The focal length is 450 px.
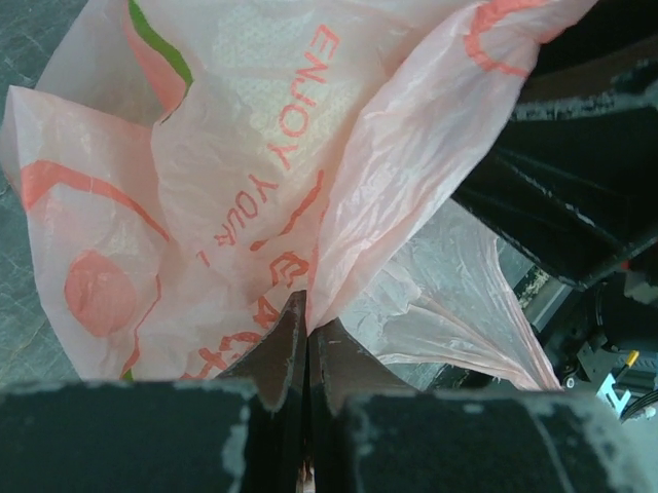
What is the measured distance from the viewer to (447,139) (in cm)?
11.1

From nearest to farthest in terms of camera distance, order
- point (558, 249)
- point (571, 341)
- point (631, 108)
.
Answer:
point (631, 108) → point (558, 249) → point (571, 341)

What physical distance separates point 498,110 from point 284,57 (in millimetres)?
54

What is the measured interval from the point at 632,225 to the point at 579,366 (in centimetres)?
28.0

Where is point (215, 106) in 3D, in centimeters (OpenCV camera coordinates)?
(-2.9, -3.6, 11.3)

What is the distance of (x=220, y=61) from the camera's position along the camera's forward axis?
0.11m

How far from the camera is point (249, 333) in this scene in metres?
0.13

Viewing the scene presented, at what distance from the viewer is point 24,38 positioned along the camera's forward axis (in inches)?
7.82

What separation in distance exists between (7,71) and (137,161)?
10.1 centimetres

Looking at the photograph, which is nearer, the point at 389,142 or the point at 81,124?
the point at 389,142

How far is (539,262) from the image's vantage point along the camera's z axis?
13.8 centimetres

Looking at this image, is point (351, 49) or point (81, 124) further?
point (81, 124)

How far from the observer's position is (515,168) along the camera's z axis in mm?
126

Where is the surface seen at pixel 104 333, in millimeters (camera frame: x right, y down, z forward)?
(-77, 30, 149)

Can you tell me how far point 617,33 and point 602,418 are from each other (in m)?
0.12

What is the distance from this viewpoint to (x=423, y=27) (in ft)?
0.36

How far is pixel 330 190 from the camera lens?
0.11 metres

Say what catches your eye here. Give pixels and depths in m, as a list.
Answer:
- plastic bag (222, 154): 0.117 m
